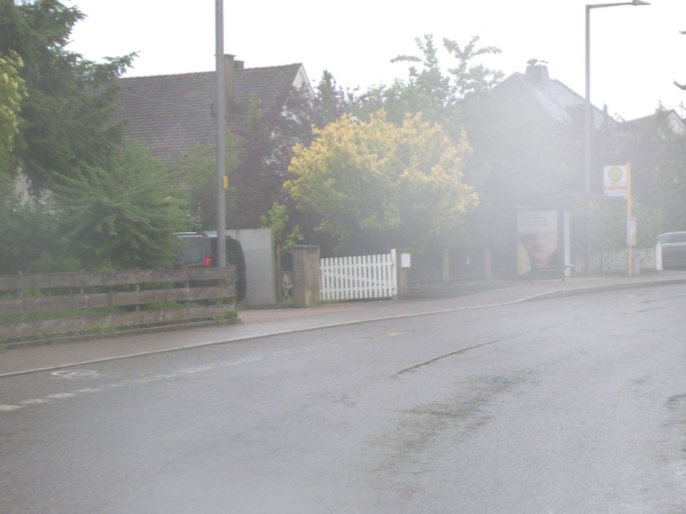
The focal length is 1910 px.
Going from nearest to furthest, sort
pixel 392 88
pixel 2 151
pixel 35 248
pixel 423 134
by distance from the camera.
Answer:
pixel 2 151 < pixel 35 248 < pixel 423 134 < pixel 392 88

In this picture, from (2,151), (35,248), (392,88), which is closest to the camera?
(2,151)

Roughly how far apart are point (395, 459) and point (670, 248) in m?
50.6

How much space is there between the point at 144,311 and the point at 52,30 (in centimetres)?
506

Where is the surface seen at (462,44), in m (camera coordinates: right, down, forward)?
(3.13, -5.50, 49.77)

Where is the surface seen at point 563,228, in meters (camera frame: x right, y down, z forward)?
(5.97, -0.76, 51.72)

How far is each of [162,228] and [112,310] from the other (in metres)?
2.47

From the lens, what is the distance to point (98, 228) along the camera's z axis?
29.1m

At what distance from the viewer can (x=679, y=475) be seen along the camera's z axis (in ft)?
40.6

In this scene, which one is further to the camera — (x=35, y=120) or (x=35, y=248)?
(x=35, y=248)

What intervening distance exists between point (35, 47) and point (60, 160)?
1.89m

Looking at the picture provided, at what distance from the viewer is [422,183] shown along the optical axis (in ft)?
145

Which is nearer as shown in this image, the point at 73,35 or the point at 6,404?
the point at 6,404

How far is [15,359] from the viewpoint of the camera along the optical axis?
2141 centimetres

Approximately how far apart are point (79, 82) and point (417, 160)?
15270mm

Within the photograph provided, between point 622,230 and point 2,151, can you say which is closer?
point 2,151

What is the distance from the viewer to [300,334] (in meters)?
28.1

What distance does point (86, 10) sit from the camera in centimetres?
3167

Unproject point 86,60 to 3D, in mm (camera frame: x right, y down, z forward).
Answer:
(-4098, -3118, 30455)

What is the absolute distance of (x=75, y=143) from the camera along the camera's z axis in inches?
1167

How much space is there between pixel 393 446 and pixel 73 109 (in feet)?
53.9

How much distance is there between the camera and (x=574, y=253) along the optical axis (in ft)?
169

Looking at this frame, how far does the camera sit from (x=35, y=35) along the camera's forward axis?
94.9 feet
